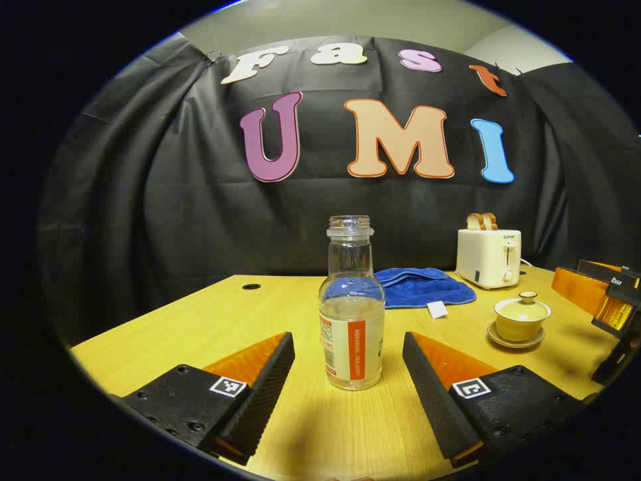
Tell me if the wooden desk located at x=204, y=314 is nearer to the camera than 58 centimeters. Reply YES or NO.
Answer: YES
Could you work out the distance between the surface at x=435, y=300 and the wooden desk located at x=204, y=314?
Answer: 47.0 centimeters
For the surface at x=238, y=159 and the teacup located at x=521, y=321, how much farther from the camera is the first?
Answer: 49.1 centimeters
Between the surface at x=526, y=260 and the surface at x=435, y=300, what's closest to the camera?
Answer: the surface at x=435, y=300
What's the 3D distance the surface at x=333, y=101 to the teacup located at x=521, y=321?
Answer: 76.1 centimeters
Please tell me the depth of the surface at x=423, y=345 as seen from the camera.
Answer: 10.8 centimeters
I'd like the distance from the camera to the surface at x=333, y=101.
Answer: 55.2 centimeters
